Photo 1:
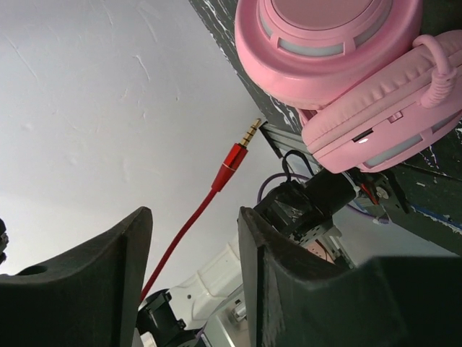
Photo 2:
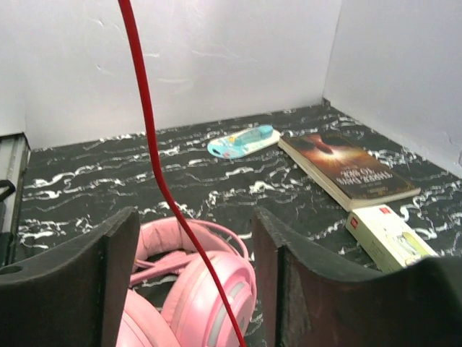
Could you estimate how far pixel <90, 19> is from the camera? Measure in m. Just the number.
0.554

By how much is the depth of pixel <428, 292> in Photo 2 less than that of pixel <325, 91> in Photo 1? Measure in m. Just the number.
0.135

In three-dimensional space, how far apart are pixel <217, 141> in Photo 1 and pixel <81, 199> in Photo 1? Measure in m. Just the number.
0.338

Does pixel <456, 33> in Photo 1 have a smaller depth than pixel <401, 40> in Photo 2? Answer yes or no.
Yes.

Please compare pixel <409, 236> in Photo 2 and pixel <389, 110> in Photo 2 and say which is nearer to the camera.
pixel <409, 236> in Photo 2

